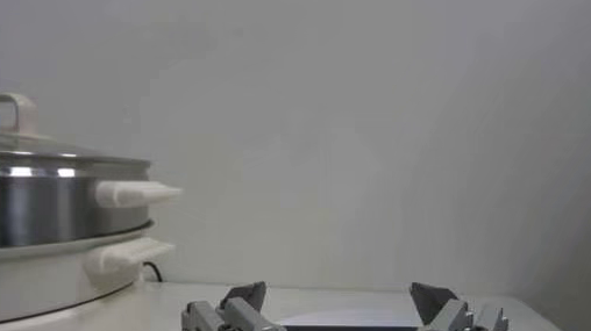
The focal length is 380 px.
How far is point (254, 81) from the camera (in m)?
0.69
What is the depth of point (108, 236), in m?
0.35
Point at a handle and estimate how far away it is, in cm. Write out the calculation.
Location: (120, 257)
Edge pixels: (83, 266), (173, 245)
Span in pixels = √((173 - 83)² + (266 - 245)²) = 92 px
Physical span ≈ 8.4 cm
Distance from the camera = focal length · physical span / span in pixels = 380 · 8.4 / 92 = 34.7 cm
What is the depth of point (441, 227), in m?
0.69
